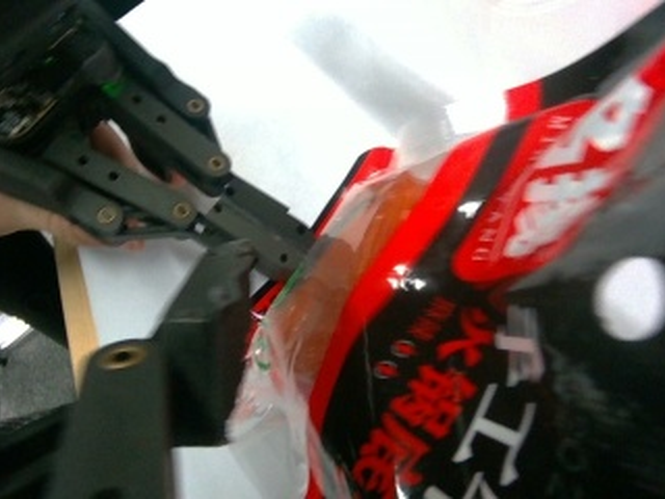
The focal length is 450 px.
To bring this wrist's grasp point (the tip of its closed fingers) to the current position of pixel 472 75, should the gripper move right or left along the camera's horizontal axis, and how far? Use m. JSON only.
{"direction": "right", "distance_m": 0.052}

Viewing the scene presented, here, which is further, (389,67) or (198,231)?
(389,67)

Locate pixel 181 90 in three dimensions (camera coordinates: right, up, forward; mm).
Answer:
(-54, 57, 160)

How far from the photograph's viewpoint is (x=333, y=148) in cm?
19.7

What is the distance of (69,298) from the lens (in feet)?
0.715

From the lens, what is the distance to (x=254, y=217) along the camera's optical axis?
0.511ft

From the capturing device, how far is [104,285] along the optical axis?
8.36 inches

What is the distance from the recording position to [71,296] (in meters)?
0.218

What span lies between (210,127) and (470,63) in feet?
0.359

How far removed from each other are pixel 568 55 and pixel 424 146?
6.4 centimetres

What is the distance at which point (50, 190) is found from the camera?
13.3cm

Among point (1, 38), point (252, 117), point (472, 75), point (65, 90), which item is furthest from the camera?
point (252, 117)

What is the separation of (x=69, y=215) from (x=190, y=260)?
6.6 centimetres

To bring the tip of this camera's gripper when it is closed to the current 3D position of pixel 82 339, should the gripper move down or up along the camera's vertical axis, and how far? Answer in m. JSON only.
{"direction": "down", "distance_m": 0.033}

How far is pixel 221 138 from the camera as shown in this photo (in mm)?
228

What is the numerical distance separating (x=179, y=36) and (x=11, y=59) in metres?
0.184

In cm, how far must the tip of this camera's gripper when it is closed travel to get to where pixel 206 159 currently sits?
7.9

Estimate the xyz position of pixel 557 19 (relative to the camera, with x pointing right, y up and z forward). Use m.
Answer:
(0.090, 0.092, 0.183)

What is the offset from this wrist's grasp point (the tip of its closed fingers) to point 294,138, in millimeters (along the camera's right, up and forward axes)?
(-23, 60, 97)

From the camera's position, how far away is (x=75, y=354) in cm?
19.9

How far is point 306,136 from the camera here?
0.207 metres

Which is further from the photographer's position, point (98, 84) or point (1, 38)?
point (98, 84)

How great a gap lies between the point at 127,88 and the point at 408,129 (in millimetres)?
107

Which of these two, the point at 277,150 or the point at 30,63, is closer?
the point at 30,63

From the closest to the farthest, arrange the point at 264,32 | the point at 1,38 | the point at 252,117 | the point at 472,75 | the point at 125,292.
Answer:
the point at 1,38
the point at 472,75
the point at 125,292
the point at 252,117
the point at 264,32

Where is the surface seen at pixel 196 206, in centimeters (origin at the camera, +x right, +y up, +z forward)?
(-4.5, 1.4, 14.9)
